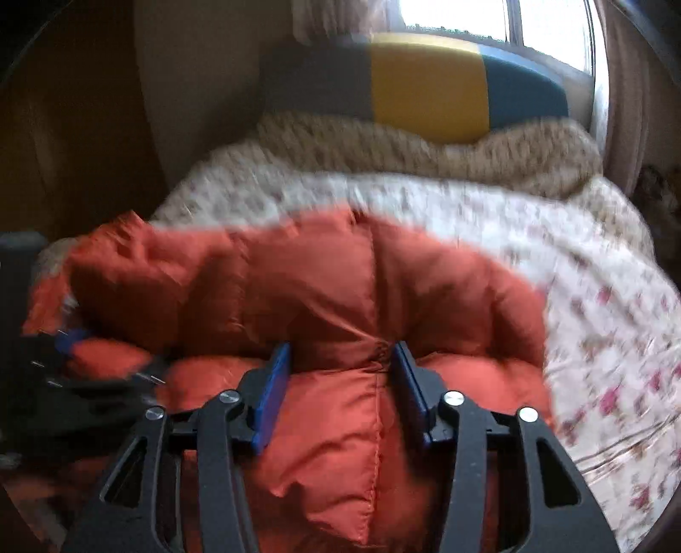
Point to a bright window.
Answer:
(502, 22)

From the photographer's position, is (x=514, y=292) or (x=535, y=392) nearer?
(x=535, y=392)

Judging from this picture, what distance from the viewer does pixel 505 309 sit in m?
0.114

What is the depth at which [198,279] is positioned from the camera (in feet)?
0.456

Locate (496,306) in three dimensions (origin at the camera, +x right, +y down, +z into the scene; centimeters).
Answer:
(8.0, 1.1, 11.7)

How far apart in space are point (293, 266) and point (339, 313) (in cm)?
3.4

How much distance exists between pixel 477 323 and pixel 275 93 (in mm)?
920

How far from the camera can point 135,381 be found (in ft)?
0.335

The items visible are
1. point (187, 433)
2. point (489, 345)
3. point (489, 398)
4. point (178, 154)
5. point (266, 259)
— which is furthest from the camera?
point (178, 154)

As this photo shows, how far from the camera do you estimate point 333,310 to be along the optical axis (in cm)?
11.9

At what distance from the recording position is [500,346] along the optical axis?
11.2cm

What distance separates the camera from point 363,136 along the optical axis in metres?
0.681

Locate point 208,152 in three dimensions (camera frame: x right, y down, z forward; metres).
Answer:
(-0.729, -0.741, 1.188)

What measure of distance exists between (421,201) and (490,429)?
0.405 metres

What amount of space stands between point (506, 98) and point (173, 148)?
168.4cm

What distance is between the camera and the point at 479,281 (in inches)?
4.81

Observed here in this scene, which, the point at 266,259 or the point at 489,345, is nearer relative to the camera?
the point at 489,345

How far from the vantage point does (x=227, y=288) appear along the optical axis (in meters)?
0.131
